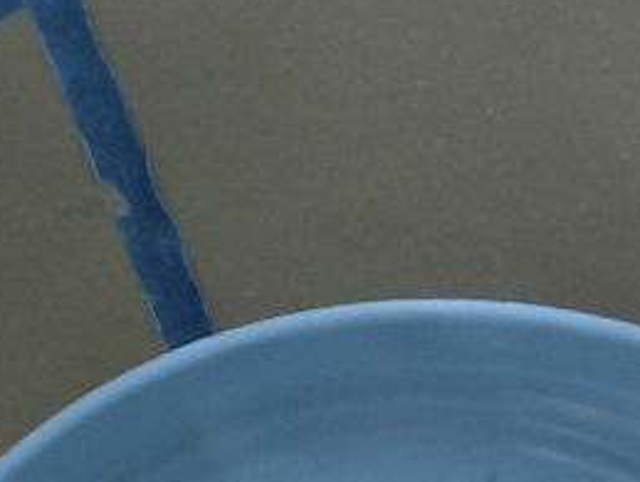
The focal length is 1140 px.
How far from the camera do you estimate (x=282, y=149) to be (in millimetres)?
197

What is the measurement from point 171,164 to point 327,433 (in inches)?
2.19

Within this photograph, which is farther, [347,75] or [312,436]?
[347,75]

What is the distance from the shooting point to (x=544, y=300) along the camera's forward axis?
0.188 meters

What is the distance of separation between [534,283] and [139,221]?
0.068 metres

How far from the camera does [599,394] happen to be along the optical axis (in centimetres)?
17.0

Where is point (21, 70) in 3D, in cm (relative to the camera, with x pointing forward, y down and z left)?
(20.5, -3.0, 5.3)

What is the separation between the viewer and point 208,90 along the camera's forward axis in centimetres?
20.0

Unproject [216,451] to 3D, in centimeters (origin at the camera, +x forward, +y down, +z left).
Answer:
(17.7, 3.3, 1.6)

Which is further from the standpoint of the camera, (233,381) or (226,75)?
(226,75)

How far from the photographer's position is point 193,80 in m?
0.201

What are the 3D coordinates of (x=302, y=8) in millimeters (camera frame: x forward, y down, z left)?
(201, -39, 3)

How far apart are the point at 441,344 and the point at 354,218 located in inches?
1.36

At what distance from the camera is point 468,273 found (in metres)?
0.190

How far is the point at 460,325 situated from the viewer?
0.538ft

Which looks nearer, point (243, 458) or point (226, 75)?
point (243, 458)

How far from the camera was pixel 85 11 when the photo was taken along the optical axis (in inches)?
8.07

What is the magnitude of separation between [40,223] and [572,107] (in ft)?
0.301

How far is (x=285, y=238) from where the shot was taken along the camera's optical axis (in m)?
0.195

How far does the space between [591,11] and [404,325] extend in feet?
0.215

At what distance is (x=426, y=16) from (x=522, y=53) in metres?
0.017
